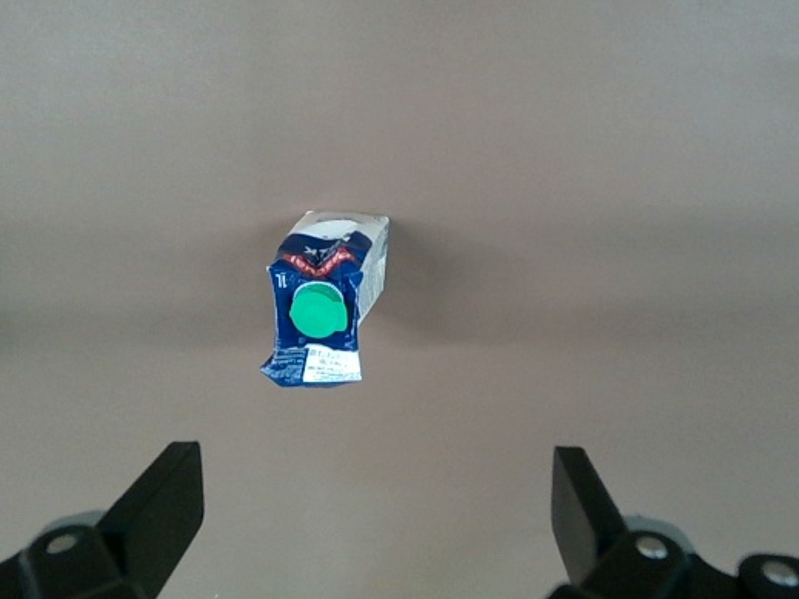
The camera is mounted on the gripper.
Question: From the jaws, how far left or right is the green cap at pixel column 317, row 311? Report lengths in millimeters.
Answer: Left by 50 mm

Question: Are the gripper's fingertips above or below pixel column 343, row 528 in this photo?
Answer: Above

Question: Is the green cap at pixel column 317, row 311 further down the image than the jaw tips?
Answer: No

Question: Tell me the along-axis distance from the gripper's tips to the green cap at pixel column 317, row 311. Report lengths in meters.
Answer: 0.194 m

